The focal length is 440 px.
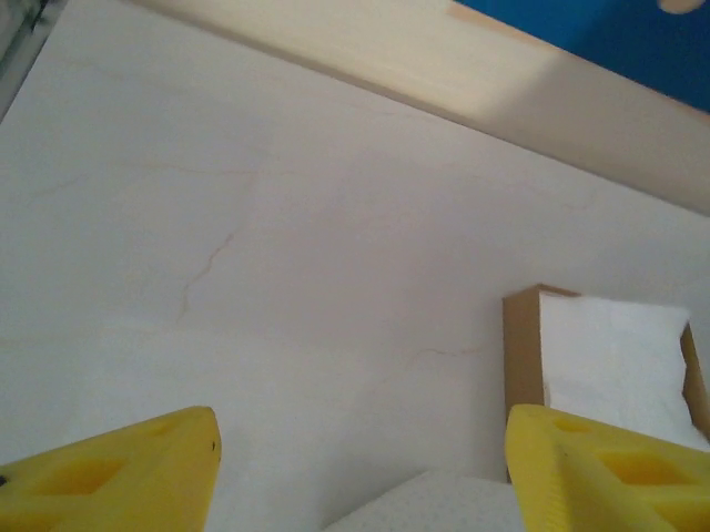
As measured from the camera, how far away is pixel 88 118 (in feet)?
1.272

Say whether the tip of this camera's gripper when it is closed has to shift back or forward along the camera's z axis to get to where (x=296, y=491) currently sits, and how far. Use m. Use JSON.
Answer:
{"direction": "forward", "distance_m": 0.252}

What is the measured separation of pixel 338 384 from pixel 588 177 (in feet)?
1.473

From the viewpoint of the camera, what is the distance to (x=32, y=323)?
1.060 ft

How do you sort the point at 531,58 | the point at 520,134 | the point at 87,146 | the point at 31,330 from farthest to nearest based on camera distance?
1. the point at 520,134
2. the point at 531,58
3. the point at 87,146
4. the point at 31,330

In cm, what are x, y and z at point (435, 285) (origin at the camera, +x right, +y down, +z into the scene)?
(8.2, 2.1, 45.2)

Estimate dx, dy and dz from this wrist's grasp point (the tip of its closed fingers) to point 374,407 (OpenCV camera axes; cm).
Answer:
(1.5, 9.2, 29.6)

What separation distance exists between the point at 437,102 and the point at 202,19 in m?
0.282

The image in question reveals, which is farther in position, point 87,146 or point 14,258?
point 87,146

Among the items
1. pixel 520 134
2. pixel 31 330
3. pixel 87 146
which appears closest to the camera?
pixel 31 330

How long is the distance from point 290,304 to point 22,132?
0.269 metres

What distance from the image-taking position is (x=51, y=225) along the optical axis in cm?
34.9

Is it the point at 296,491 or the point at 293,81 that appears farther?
the point at 293,81

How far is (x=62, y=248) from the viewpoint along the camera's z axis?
1.137 ft

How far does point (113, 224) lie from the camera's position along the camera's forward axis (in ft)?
1.199

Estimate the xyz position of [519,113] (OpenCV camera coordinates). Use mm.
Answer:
(203, -188, 537)

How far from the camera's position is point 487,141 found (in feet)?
1.792

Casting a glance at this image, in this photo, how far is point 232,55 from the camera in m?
0.459

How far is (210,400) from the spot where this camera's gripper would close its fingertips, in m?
0.289

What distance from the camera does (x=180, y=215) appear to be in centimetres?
38.7

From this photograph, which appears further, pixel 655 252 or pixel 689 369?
pixel 655 252

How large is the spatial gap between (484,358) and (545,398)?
0.072 meters

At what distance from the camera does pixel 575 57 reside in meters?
0.457

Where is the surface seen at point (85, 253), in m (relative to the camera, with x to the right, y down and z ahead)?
(-0.219, -0.010, 0.351)

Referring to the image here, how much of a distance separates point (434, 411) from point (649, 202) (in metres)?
0.466

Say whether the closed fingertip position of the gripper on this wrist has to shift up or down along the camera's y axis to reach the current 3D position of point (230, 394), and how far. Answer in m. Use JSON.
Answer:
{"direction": "down", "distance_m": 0.069}

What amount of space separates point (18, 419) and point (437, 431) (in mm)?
330
